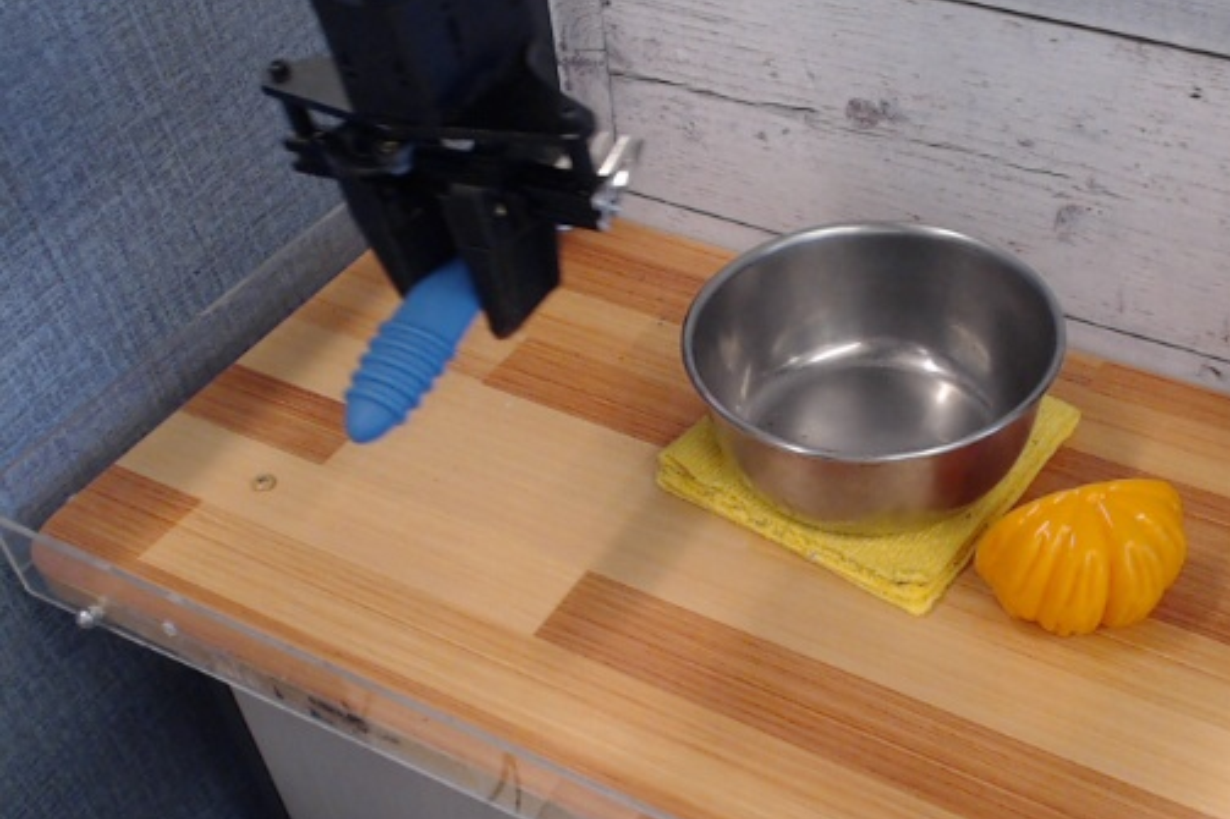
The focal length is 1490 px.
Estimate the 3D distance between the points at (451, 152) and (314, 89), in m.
0.038
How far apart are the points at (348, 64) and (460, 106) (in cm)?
2.8
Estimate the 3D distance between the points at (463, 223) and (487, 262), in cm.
1.2
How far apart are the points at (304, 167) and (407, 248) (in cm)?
3.8
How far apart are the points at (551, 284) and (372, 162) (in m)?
0.058
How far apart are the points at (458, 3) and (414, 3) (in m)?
0.016
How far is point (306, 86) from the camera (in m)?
0.386
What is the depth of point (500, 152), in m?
0.372
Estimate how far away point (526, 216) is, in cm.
38.1
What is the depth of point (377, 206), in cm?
39.0
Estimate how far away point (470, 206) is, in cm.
37.3
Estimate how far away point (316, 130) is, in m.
0.405
